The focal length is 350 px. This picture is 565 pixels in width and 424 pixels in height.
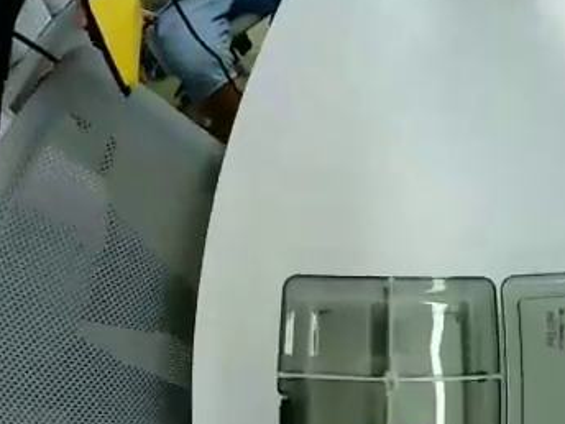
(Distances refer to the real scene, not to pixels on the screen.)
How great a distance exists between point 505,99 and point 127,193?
13.14 inches

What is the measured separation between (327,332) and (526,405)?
0.395 feet

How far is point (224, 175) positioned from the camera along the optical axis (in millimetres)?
293

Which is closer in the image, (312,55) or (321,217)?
(321,217)

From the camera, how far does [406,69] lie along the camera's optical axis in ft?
1.003

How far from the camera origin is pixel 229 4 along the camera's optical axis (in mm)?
918

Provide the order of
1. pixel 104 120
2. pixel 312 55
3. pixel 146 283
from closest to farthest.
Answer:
pixel 104 120 < pixel 146 283 < pixel 312 55

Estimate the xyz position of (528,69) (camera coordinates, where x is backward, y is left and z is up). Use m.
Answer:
(-0.281, -0.241, 0.170)

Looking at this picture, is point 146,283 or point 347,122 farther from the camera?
point 347,122

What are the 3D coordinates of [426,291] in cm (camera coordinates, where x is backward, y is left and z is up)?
(-17.3, -7.8, -4.3)

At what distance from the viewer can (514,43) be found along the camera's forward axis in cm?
30.5

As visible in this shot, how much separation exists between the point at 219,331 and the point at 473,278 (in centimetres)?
17.1

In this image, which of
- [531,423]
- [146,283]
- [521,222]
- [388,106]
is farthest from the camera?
[388,106]

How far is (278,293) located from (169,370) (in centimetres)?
11.1

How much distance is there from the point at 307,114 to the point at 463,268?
0.186m

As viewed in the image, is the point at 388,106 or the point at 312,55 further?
the point at 312,55

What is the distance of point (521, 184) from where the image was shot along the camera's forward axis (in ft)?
0.736

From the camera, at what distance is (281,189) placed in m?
0.271

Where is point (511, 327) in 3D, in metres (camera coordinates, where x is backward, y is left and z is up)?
(-0.151, -0.123, -0.060)

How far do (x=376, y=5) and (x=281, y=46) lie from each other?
0.444 feet

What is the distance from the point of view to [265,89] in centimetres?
33.2

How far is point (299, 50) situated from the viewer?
35.3cm

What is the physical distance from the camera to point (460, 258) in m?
0.210
